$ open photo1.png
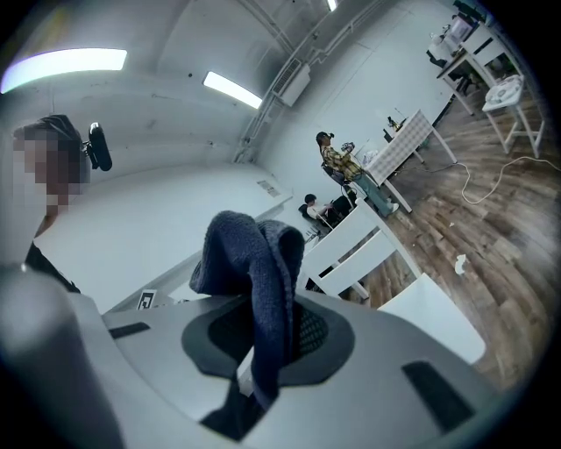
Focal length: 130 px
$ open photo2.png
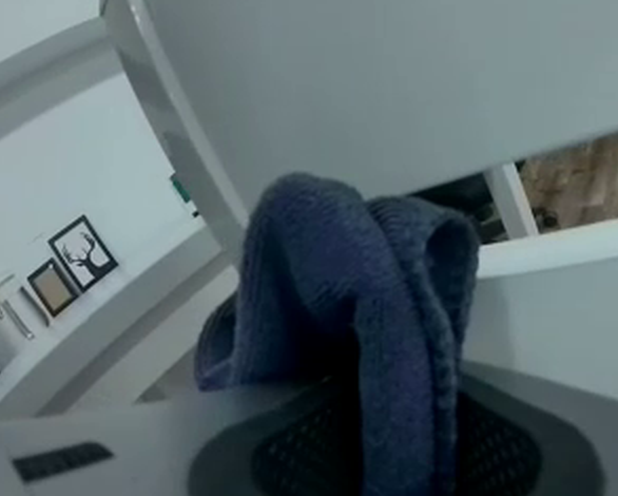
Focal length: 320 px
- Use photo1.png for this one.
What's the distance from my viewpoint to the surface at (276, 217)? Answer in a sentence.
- The range from the camera to the surface at (276, 217) is 2.64 m.
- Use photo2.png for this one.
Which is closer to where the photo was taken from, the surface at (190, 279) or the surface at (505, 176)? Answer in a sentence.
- Of the surface at (505, 176) and the surface at (190, 279), the one nearer the lens is the surface at (190, 279).
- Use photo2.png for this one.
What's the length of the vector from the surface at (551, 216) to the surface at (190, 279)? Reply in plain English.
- Straight-line distance, the surface at (551, 216) to the surface at (190, 279): 1.25 m.
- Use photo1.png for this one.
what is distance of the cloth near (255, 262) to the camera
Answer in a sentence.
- Along the camera's viewing axis, the cloth near (255, 262) is 0.07 m out.
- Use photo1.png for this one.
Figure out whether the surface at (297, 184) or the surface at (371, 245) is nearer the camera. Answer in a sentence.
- Of the surface at (371, 245) and the surface at (297, 184), the lower depth value goes to the surface at (371, 245).
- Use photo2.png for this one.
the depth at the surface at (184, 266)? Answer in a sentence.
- The range from the camera to the surface at (184, 266) is 0.24 m.
